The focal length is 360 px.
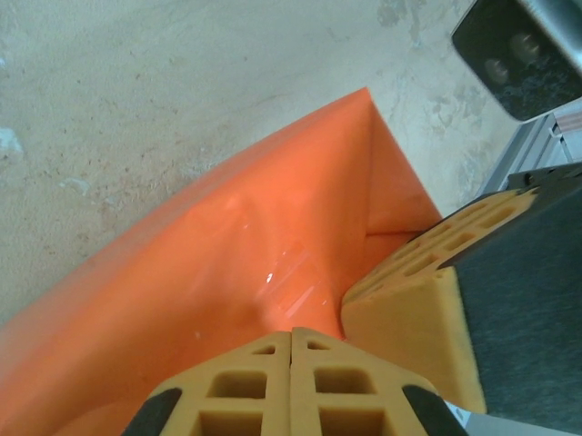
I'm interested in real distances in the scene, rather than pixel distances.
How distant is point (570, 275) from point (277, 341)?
0.219 feet

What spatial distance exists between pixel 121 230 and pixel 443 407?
0.206 metres

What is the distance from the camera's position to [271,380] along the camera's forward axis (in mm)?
67

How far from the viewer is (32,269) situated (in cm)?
19.0

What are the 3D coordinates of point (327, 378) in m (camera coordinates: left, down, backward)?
(-0.008, 0.033, -0.072)

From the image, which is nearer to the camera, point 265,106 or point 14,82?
point 14,82

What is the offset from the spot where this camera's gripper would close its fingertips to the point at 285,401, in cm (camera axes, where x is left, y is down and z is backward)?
(0.1, -0.3, 3.4)

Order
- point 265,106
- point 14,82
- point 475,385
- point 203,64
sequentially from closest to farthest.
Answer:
1. point 475,385
2. point 14,82
3. point 203,64
4. point 265,106

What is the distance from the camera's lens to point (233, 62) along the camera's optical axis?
0.888ft

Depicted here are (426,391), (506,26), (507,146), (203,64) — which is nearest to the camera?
(426,391)

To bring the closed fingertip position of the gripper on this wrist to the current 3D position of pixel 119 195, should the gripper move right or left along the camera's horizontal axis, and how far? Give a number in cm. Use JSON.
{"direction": "left", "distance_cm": 10.4}

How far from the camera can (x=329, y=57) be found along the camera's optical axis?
1.073 feet

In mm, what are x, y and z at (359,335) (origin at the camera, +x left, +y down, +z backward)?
(-22, 37, -110)

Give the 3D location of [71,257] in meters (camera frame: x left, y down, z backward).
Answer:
(0.124, 0.024, -0.201)

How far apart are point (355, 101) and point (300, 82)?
0.639 ft

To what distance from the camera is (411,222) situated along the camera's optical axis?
0.138 meters

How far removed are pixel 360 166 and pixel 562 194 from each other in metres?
0.064

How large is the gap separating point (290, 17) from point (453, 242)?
28.0cm

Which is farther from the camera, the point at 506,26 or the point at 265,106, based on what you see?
the point at 265,106

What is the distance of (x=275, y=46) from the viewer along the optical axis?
0.967 ft

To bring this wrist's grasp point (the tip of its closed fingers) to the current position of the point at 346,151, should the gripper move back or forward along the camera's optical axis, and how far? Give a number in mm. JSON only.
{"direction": "forward", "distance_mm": 32}

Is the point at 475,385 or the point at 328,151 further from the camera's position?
the point at 328,151

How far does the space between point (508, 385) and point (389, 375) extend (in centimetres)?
3.6

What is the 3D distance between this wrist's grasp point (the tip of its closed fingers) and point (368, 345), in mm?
28

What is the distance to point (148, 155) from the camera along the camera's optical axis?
230 mm

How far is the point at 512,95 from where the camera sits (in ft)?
0.401

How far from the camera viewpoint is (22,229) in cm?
19.0
